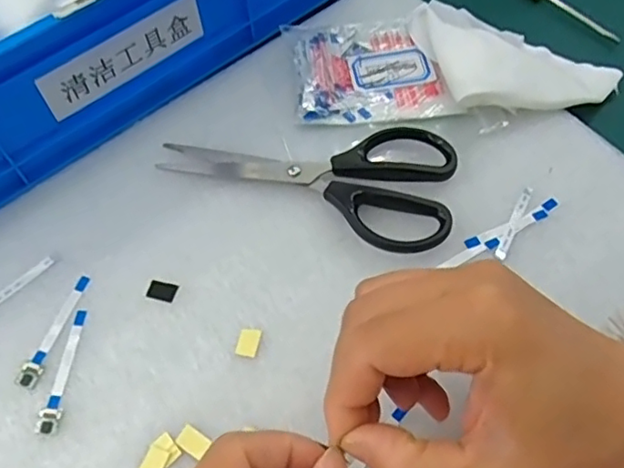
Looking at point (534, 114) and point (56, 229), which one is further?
point (534, 114)

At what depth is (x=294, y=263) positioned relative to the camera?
311mm

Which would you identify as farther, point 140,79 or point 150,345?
point 140,79

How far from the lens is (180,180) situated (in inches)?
13.17

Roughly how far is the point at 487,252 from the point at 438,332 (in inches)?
5.00

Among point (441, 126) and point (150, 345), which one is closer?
point (150, 345)

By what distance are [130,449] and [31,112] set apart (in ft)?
0.588

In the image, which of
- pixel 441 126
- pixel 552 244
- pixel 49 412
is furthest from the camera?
pixel 441 126

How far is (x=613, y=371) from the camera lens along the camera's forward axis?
0.211m

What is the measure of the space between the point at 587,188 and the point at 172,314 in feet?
0.772

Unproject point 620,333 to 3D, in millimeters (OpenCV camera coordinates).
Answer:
(143, 46, 273)

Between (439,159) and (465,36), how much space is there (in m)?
0.081

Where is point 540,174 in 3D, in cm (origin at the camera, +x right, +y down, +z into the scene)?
(13.0, -3.4, 33.5)

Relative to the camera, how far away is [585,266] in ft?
1.008

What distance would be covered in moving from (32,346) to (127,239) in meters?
0.070

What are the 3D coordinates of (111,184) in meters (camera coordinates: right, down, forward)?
(-0.113, -0.028, 0.334)

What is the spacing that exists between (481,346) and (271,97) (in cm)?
21.8

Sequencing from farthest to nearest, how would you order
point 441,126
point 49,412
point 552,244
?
point 441,126, point 552,244, point 49,412

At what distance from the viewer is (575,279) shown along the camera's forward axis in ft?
1.000

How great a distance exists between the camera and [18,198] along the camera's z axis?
33.4cm

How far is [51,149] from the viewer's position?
0.332 meters

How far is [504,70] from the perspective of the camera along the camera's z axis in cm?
34.5

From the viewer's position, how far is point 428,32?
365mm
